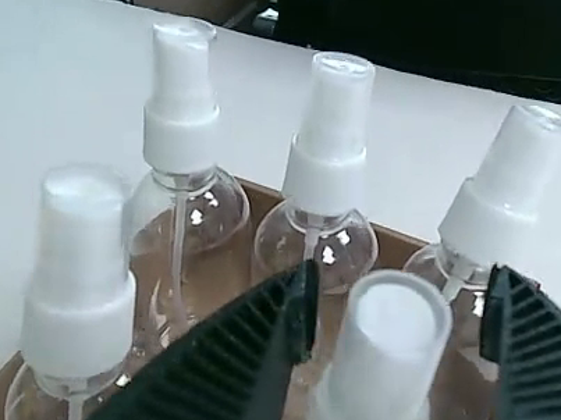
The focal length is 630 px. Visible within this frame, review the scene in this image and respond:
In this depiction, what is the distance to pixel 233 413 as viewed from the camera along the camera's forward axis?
0.094 m

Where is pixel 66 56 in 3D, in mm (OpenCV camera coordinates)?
(-176, -128, 542)

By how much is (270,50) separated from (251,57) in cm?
2.3

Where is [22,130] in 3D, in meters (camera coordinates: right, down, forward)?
(-0.179, -0.057, 0.465)

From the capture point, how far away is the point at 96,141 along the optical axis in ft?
1.492

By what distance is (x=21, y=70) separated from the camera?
0.523 meters

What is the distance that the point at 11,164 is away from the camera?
43.6 cm

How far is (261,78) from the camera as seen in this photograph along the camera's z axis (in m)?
0.547

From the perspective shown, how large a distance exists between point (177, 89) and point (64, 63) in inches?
14.69

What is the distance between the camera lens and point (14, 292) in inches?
13.92

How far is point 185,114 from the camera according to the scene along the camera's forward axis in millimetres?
206

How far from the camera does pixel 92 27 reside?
582mm

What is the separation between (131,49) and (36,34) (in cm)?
8.1

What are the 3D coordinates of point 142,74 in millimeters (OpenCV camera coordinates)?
(-111, -111, 526)

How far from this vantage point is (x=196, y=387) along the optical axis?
97 mm

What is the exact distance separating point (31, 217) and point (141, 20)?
0.884 feet
